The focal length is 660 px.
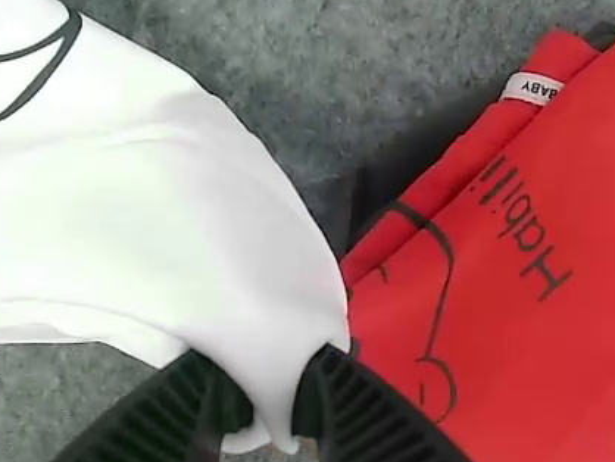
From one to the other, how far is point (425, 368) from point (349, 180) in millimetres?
80

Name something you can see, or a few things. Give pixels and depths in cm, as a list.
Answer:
- folded red shirt [573, 274]: 25.6 cm

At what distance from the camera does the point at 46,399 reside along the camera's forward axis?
249mm

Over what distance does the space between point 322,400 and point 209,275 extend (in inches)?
1.39

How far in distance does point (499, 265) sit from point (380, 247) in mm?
48

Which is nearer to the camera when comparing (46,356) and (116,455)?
(116,455)

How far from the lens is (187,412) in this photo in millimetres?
109

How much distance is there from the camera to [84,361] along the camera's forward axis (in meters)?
0.251

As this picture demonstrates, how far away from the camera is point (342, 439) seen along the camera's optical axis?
0.102 metres

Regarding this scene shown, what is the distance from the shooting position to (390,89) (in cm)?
27.0

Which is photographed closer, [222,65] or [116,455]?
[116,455]

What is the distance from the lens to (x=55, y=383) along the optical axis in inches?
9.83

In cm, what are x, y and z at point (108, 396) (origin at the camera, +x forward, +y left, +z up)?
(25.4, 7.6, -6.3)

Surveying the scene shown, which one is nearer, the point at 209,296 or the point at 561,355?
the point at 209,296

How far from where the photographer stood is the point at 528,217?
0.244 metres

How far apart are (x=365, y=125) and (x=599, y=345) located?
0.127m

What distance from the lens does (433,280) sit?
0.238m

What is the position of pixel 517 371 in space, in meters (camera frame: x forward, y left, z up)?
(0.253, -0.081, -0.054)
